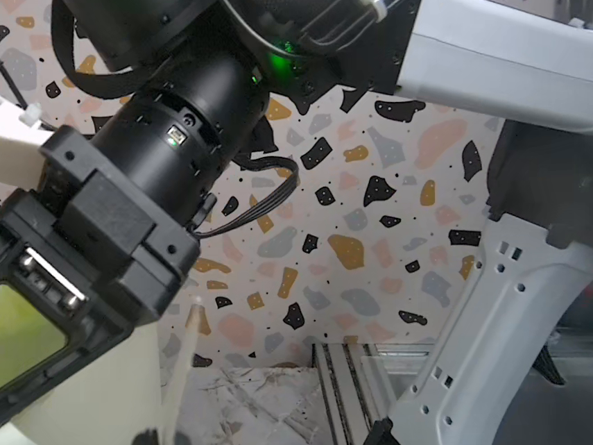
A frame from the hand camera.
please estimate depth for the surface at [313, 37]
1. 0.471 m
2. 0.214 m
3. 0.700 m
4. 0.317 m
2. 0.214 m
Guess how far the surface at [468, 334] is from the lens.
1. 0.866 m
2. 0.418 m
2. 0.418 m
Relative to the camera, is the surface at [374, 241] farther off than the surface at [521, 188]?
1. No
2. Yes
2. Yes
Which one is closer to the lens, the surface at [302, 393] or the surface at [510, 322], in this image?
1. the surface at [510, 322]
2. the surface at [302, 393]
1. the surface at [510, 322]
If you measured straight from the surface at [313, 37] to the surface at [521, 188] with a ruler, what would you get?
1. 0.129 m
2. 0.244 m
2. 0.244 m
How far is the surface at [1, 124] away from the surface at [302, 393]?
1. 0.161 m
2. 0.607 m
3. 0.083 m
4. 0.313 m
2. 0.607 m
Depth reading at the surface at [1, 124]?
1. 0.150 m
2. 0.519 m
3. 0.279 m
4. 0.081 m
1. 0.150 m
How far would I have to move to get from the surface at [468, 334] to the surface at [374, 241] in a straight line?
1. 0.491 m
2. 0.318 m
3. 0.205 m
2. 0.318 m
